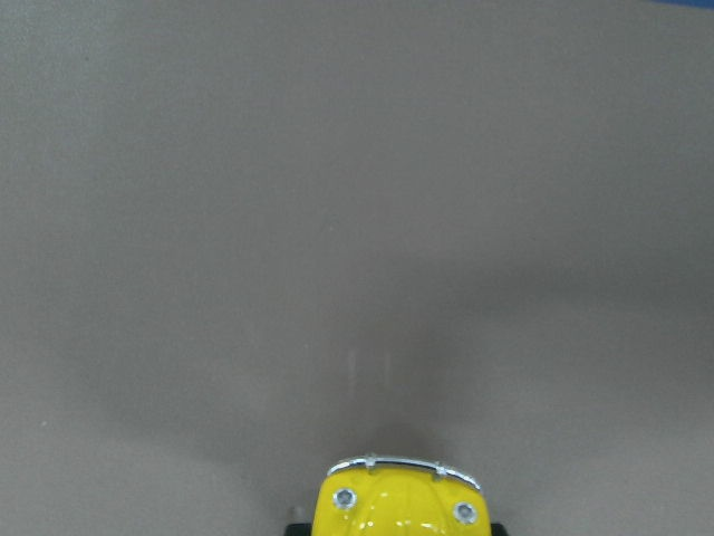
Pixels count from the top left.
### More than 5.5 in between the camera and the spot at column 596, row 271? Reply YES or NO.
YES.

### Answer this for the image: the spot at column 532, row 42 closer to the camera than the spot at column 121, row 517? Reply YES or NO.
NO.

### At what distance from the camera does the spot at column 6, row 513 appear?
Approximately 6.4 in.

